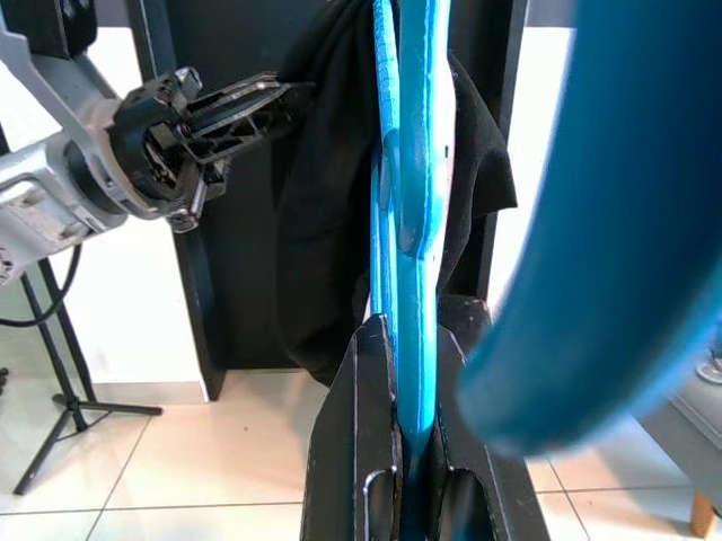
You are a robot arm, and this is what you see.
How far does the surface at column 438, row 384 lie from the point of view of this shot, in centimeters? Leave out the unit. 7.1
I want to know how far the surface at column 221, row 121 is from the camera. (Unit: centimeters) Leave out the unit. 22.5
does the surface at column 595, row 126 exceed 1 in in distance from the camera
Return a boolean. True
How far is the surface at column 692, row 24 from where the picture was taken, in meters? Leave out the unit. 0.047
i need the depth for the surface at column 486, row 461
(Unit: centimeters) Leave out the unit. 6.5
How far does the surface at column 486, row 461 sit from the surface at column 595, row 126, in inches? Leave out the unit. 1.8
